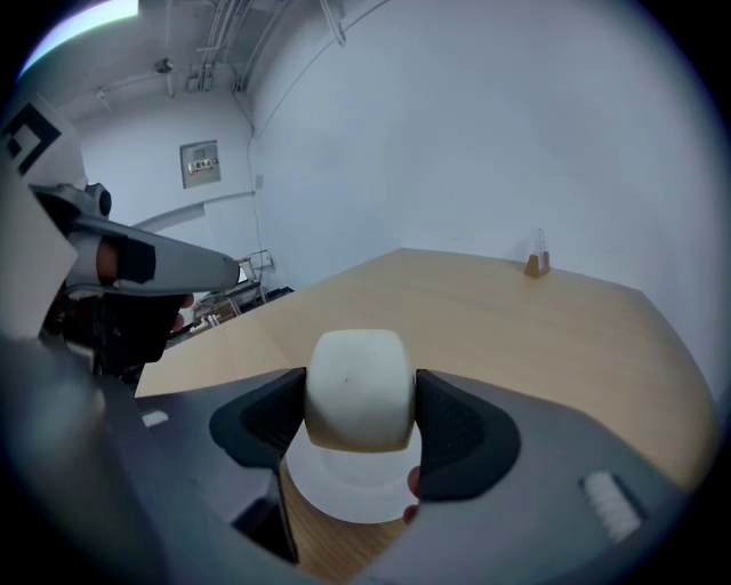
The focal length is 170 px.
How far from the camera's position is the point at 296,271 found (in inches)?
66.10

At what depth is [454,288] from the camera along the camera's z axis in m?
0.384

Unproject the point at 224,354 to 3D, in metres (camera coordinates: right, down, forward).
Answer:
(-0.269, 0.126, 0.266)

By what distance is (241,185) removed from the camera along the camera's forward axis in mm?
1540

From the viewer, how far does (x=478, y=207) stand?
503 mm

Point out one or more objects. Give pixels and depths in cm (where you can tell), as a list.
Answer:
- white saucer (342, 489)
- cream-white cup (359, 391)
- wooden table (490, 310): 28.9 cm

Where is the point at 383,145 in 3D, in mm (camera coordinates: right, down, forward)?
(80, -628, 629)

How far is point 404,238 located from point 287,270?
148.5 centimetres

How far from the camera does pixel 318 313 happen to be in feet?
1.207

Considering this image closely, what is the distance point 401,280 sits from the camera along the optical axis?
1.522 ft

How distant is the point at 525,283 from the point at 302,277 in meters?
1.654

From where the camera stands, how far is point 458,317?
0.291 metres

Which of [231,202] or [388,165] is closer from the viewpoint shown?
[388,165]

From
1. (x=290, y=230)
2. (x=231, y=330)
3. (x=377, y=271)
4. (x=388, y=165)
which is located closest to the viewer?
(x=231, y=330)

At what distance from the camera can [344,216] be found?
969 mm

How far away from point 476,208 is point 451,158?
200 mm

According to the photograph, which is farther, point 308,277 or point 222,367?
point 308,277

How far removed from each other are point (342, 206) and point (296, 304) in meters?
0.746
